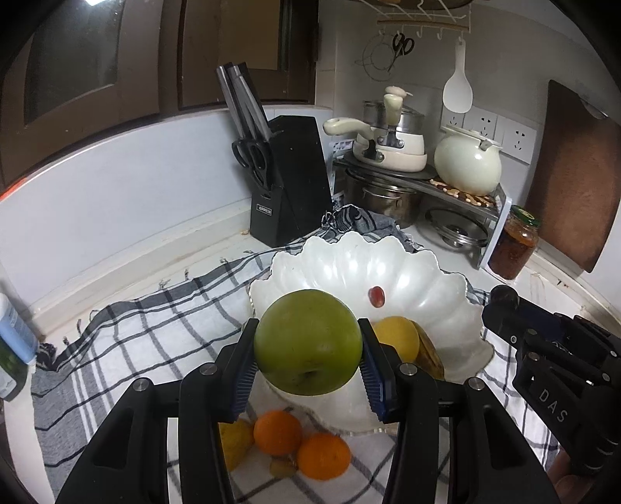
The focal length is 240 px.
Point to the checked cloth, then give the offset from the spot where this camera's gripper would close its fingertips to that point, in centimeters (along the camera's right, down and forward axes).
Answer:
(136, 349), offset (-23.0, 8.1, 11.5)

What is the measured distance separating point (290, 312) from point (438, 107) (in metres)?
0.649

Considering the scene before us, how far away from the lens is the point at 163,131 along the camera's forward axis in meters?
0.283

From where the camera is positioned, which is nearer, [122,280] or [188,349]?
[188,349]

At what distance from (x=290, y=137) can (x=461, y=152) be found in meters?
0.327

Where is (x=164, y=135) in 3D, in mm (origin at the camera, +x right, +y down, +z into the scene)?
(-227, -204, 289)

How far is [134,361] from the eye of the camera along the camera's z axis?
9.10 inches

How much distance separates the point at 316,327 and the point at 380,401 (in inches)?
1.44

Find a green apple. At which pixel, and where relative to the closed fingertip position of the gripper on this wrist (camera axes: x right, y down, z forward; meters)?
[307, 341], offset (0.000, -0.006, -0.046)

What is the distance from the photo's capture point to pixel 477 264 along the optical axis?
430 mm

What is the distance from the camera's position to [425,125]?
50.0cm

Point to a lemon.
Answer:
(398, 343)

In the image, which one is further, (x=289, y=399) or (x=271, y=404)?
(x=271, y=404)

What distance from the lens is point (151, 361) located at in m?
0.238

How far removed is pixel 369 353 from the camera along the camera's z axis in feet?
0.277

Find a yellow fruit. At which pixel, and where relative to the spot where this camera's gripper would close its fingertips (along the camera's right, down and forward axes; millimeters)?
(233, 442), offset (-64, 121, 27)

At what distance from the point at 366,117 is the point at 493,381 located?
541 millimetres

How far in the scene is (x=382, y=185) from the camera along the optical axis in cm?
46.4

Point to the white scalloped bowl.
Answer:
(427,279)

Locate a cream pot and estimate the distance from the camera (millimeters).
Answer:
(468, 167), 360 millimeters

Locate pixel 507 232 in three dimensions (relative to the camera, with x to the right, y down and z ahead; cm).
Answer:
(40.0, -6.2, 35.1)

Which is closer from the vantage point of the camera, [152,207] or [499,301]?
[499,301]

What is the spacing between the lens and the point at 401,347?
0.219 metres
